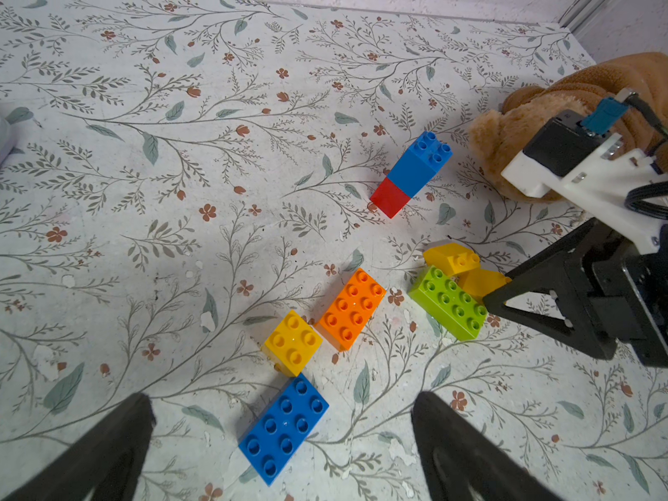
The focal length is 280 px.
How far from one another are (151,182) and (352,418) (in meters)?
0.265

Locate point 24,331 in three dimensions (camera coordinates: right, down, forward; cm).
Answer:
(-23.1, 5.7, 17.6)

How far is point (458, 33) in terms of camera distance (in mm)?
493

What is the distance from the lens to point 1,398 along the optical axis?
0.523 ft

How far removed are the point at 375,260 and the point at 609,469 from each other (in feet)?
0.823

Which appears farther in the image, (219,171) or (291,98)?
(291,98)

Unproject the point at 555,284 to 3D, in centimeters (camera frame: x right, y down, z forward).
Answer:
(16.1, 2.3, 23.7)

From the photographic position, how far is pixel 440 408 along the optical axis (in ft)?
0.290

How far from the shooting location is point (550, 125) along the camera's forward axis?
0.217 m

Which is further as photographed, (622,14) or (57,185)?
(622,14)

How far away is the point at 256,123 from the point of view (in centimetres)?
30.6

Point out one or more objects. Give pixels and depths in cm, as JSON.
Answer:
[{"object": "blue brick", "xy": [283, 427], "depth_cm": 19.6}, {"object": "lego", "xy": [352, 308], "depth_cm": 24.3}]

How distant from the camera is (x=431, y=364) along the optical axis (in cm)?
26.6

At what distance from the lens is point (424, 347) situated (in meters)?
0.269

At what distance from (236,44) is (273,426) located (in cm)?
40.3

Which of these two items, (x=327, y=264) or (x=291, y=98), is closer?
(x=327, y=264)

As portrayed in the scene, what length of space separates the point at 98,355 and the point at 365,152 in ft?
1.036

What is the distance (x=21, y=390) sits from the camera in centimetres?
16.4
